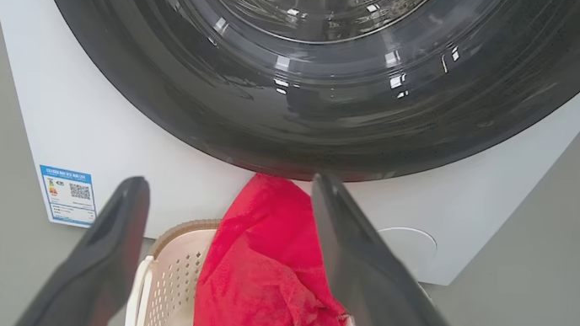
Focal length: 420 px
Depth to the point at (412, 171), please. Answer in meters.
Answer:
approximately 0.419m
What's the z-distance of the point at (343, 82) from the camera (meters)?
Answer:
approximately 0.394m
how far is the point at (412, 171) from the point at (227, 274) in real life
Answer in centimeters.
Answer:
approximately 20.7cm
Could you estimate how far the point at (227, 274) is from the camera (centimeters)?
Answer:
approximately 41.9cm
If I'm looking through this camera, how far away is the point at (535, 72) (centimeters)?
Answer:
approximately 35.4cm
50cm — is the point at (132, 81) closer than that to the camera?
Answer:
yes
